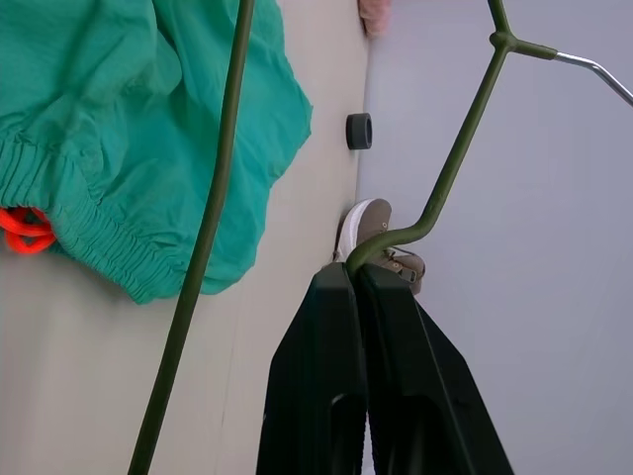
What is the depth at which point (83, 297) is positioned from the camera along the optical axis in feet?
0.64

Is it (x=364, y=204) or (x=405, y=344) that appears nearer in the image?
(x=405, y=344)

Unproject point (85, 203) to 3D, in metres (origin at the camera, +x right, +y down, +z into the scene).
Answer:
(-0.099, -0.015, 0.169)

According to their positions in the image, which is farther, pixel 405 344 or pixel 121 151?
pixel 121 151

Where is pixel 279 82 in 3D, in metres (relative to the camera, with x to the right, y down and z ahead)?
(-0.026, -0.127, 0.317)

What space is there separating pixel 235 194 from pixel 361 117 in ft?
1.30

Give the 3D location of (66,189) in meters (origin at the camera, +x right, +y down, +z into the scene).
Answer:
(-0.099, -0.019, 0.155)

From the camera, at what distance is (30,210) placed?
0.507ft

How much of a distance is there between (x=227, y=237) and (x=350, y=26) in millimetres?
520

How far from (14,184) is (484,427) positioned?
16.3 centimetres

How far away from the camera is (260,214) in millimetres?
292

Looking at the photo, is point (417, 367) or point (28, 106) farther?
point (28, 106)

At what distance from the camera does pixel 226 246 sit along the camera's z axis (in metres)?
0.27

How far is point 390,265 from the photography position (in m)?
0.52

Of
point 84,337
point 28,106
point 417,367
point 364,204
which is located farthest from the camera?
point 364,204

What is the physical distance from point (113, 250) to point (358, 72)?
23.22 inches

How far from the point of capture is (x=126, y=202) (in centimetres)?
19.1

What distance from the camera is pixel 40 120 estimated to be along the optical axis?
0.14m

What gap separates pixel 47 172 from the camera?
147 millimetres

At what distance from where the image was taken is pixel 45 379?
18.1cm

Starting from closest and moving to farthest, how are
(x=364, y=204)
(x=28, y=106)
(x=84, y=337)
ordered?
(x=28, y=106)
(x=84, y=337)
(x=364, y=204)

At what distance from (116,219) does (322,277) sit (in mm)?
145

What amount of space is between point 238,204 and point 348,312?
20.2 centimetres
